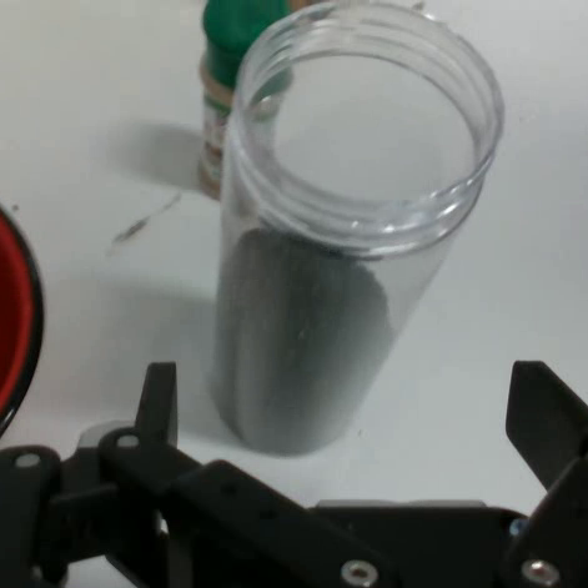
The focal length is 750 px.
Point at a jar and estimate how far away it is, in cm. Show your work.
Location: (365, 127)
Edges: (222, 207), (447, 250)
Apparent span = √((447 - 222)² + (250 - 207)²) = 229 px
Actual span ≈ 5.7 cm
Depth = focal length · actual span / apparent span = 750 · 5.7 / 229 = 18.7 cm
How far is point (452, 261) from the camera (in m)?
0.357
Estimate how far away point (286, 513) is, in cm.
10.6
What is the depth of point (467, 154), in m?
0.168
